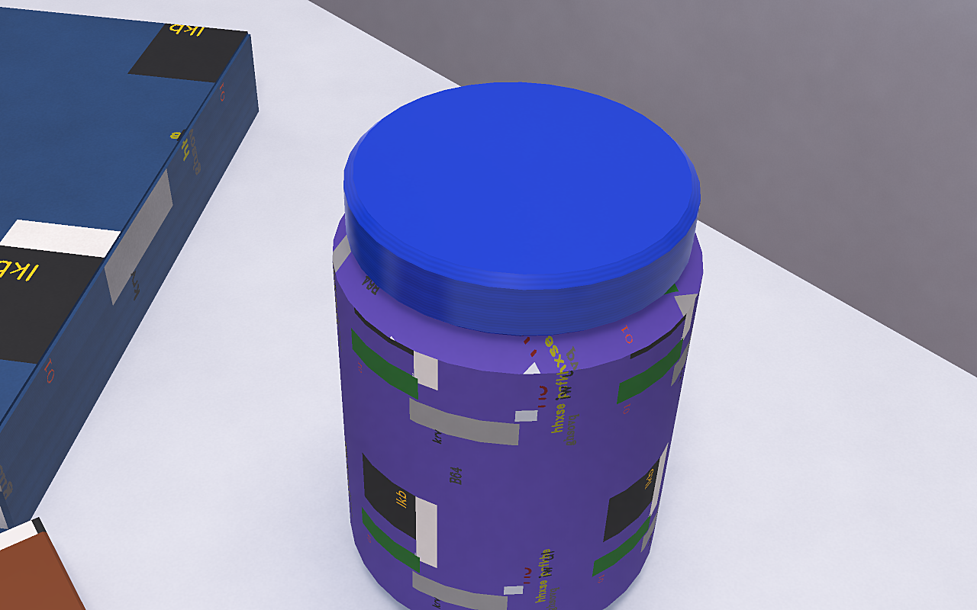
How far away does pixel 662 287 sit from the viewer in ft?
0.759

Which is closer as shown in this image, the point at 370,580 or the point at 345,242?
the point at 345,242

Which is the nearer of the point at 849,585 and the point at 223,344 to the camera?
the point at 849,585

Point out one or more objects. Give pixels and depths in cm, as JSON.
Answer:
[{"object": "jar", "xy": [512, 343], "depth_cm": 22.6}]

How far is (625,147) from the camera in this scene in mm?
249

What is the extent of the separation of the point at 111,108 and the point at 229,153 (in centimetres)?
4.9

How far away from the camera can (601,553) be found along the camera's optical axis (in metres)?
0.270

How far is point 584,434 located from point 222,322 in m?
0.167

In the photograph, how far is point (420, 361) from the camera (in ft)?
0.754

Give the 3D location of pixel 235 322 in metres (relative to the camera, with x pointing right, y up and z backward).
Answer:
(-0.078, -0.005, -0.371)

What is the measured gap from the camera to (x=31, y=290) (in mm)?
327

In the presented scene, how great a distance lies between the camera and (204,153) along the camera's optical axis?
0.408 m

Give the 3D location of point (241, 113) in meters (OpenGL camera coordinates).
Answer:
(-0.091, 0.071, -0.443)

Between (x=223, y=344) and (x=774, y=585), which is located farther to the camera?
(x=223, y=344)

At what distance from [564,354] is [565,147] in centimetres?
4.7

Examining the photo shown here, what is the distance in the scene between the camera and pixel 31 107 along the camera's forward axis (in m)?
0.397

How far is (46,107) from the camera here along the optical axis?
39.8 centimetres

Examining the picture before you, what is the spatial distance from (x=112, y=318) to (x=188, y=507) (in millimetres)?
66
